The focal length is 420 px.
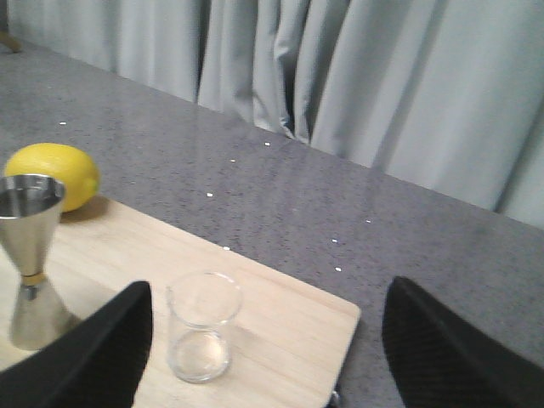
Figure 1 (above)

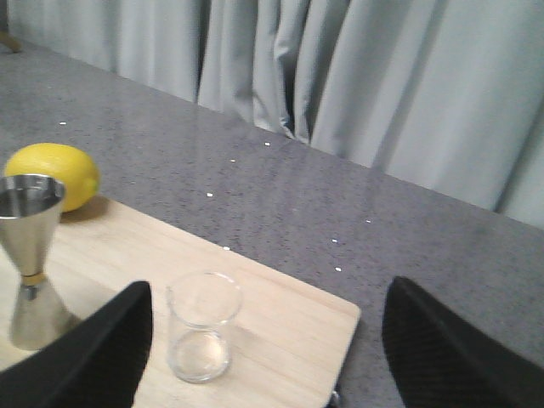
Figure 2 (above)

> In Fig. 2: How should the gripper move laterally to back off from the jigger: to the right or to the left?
right
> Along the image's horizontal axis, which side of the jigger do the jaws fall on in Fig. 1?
right
